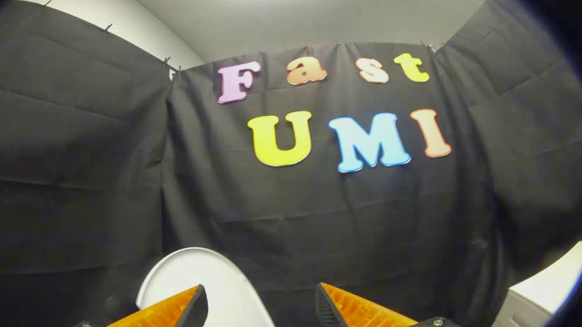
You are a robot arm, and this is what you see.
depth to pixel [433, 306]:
0.732 metres.
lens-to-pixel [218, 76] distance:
1.258 metres.
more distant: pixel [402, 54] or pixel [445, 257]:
Pixel [402, 54].
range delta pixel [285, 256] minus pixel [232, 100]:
-0.309 metres.
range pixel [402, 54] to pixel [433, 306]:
1.620 metres.
